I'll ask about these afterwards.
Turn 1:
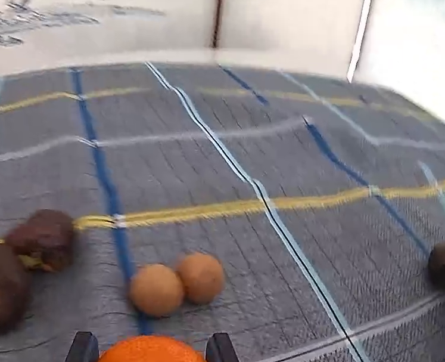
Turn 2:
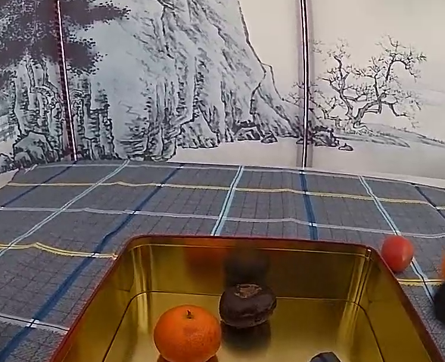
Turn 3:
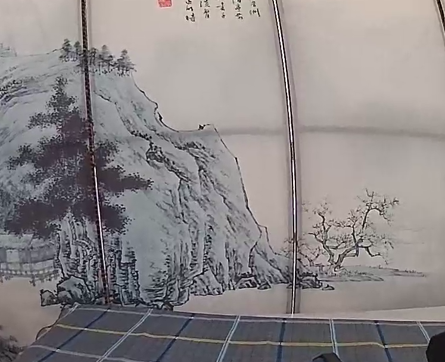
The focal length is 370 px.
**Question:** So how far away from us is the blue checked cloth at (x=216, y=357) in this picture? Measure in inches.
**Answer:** 22.9 inches.

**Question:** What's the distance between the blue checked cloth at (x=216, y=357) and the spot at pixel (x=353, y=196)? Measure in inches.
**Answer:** 21.2 inches.

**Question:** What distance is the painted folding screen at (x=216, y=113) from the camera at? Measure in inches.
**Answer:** 35.2 inches.

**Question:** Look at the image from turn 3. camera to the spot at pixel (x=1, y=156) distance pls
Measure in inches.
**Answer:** 34.0 inches.

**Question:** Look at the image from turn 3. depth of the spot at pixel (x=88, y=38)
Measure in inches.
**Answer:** 34.0 inches.

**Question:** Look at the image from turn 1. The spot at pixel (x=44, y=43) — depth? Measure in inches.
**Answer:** 22.4 inches.

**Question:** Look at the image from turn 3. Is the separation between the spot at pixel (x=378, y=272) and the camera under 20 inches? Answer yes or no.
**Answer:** No.

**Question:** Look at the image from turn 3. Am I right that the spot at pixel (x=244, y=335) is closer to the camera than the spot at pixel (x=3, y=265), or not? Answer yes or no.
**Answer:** Yes.

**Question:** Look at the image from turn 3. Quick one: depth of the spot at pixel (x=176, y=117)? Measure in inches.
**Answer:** 35.0 inches.

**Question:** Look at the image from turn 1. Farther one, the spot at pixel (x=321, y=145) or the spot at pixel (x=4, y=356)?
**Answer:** The spot at pixel (x=321, y=145).

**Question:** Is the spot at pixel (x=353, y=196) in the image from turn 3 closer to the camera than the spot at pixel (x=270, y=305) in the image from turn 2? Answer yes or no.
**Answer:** No.

